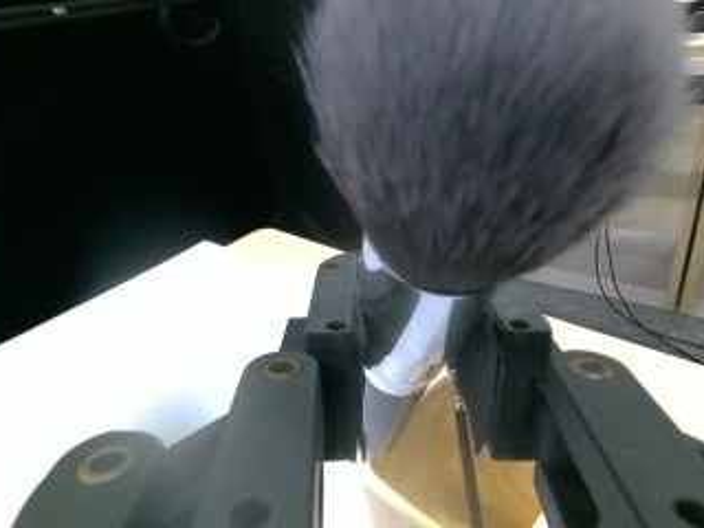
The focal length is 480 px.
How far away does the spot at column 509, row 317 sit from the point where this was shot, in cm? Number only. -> 8.2
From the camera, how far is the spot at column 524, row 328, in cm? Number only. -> 8.1
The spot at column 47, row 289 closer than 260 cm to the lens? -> Yes.
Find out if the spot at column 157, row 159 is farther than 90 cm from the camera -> Yes.
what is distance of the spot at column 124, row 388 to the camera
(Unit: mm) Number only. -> 441
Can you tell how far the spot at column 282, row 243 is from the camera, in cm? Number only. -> 69.7
